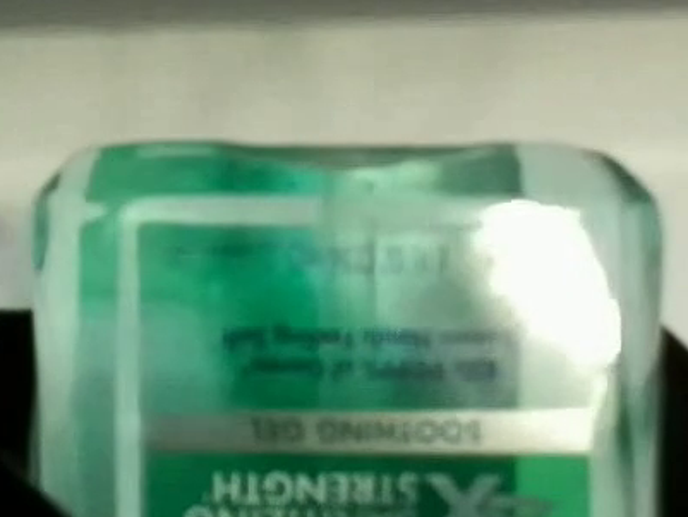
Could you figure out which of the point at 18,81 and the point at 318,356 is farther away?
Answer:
The point at 18,81
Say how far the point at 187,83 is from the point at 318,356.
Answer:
17.0 cm
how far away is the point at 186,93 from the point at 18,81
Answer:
4.0 cm
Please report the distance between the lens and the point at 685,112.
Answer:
31.0 cm
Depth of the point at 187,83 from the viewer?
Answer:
29.2 cm
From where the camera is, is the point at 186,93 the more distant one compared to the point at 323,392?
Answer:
Yes
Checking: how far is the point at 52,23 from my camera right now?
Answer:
28.9 cm
